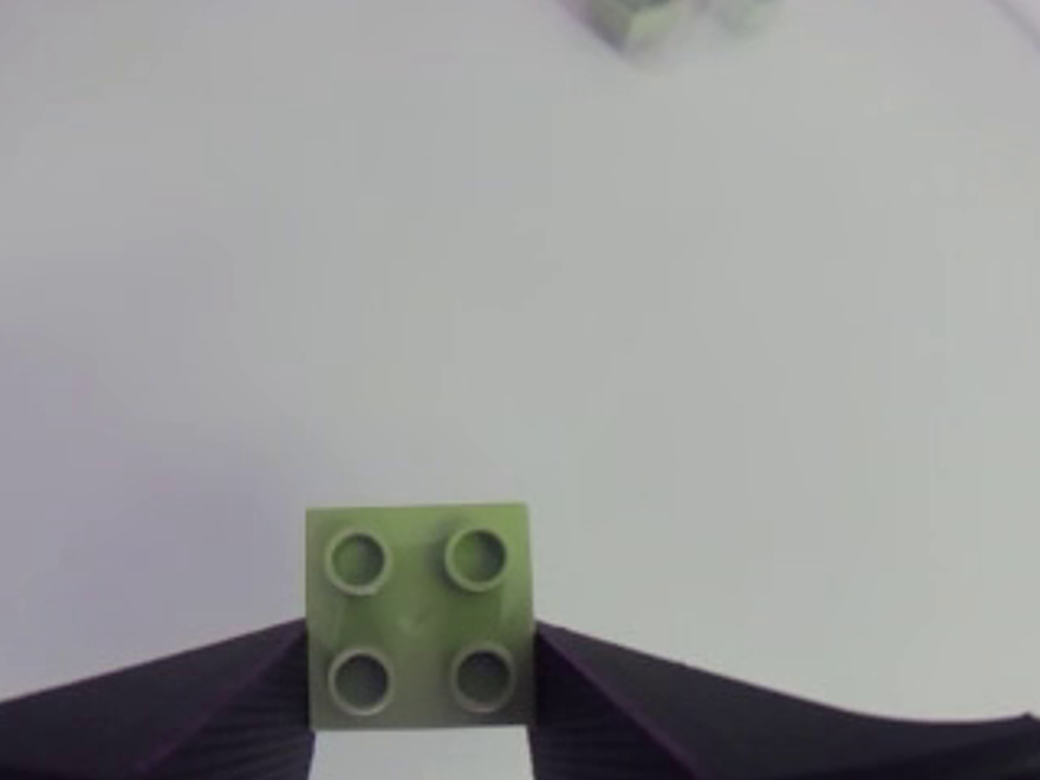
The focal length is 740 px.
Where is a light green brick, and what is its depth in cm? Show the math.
Pixel: (414, 567)
Edge pixels: (307, 615), (531, 615)
Apparent size = 531 - 307 = 224 px
Real size ≈ 3.1 cm
Depth = focal length × real size / apparent size = 740 × 3.1 / 224 = 10.2 cm
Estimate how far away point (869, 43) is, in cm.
32.6
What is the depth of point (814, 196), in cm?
27.9
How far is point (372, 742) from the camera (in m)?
0.202
